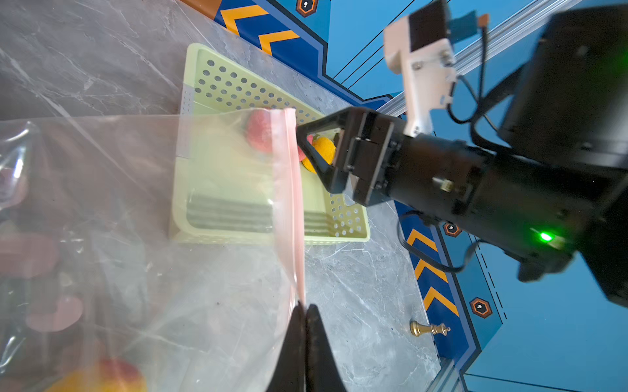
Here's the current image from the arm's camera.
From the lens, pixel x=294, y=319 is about 3.3 inches away.
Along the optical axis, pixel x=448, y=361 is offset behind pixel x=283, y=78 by 4.3 inches.
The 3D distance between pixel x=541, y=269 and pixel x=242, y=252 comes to 11.2 inches.
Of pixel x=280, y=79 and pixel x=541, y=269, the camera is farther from pixel x=280, y=79.
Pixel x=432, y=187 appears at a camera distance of 6.3 inches.
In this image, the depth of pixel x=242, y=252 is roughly 11.7 inches.
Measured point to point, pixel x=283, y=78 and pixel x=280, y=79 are 0.4 inches apart.
